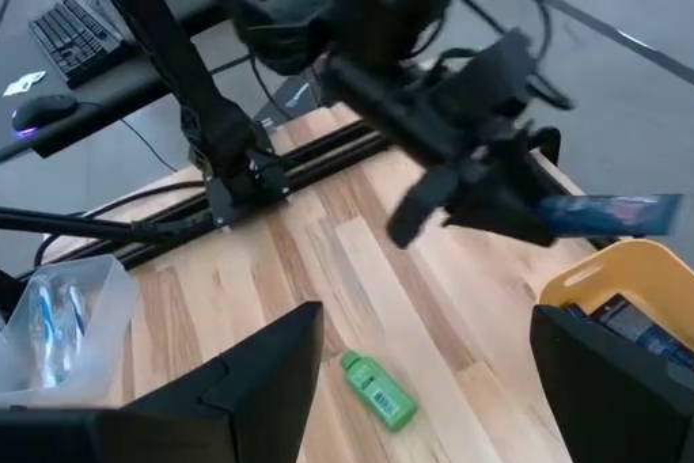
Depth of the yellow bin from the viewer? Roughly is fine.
~460 mm
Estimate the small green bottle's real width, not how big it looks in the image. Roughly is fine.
~35 mm
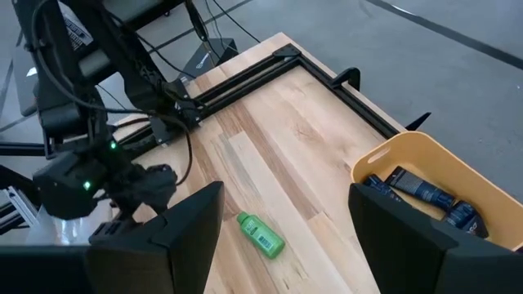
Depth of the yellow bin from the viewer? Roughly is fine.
~457 mm
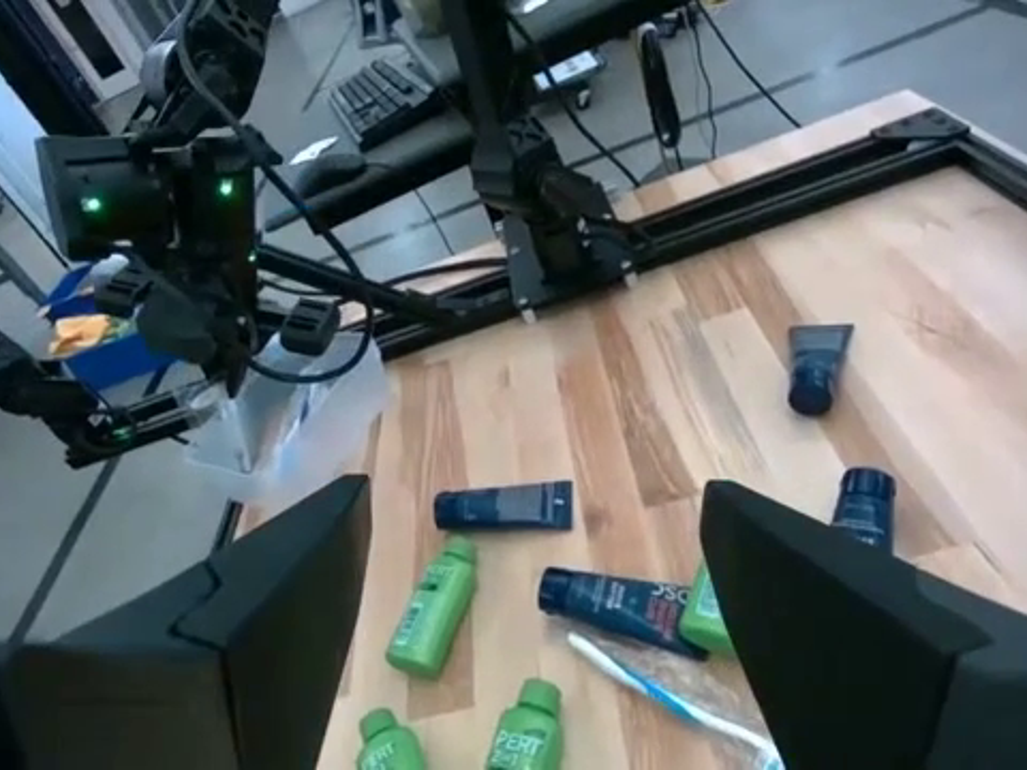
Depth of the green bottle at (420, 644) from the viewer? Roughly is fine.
~446 mm
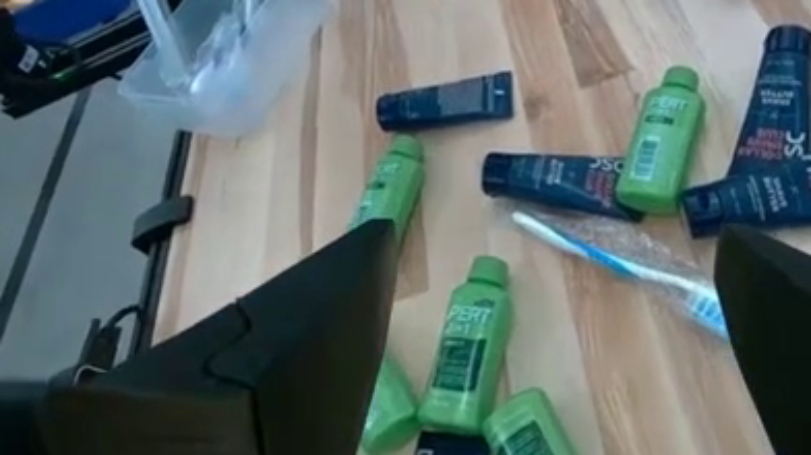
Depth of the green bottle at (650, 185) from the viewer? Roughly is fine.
~388 mm
